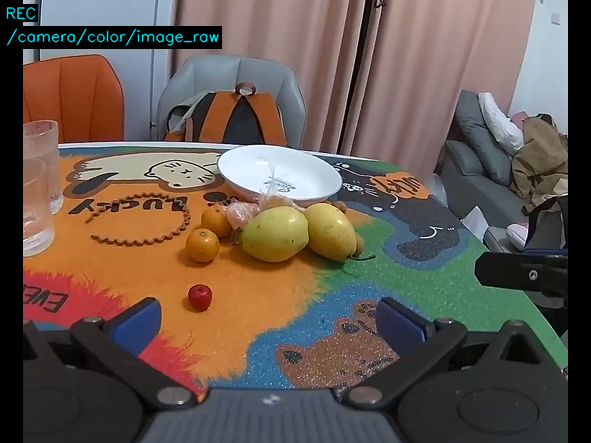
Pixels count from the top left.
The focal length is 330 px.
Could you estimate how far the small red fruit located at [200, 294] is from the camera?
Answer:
0.301 m.
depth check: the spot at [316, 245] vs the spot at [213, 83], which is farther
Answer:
The spot at [213, 83].
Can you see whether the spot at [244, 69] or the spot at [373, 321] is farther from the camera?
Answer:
The spot at [244, 69].
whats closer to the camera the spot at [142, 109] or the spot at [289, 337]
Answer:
The spot at [289, 337].
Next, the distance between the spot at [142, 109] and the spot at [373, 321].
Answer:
1.153 m.
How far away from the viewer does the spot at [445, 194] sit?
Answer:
2.111 m.
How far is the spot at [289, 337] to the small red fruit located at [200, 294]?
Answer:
0.096 m.
